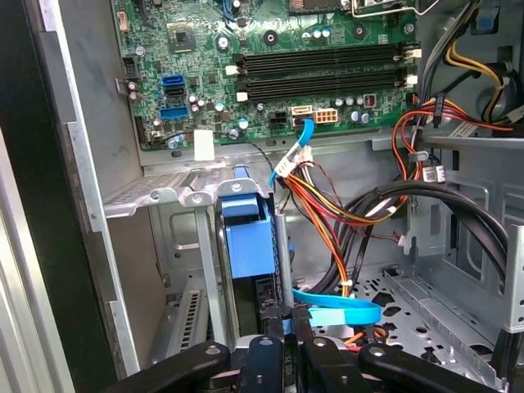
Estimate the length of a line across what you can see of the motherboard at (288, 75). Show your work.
True size: about 23.8 cm
Opposite edges: (125, 75), (414, 75)
Size in pixels = 414 - 125 = 289 px
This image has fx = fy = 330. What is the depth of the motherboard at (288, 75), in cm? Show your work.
Distance = focal length * true size / size in pixels = 330 * 23.8 / 289 = 27.2 cm
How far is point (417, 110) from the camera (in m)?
0.266
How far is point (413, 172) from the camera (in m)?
0.288
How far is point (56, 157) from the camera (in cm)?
12.2
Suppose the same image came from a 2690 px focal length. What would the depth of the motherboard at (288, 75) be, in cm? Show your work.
Distance = focal length * true size / size in pixels = 2690 * 23.8 / 289 = 221.5 cm
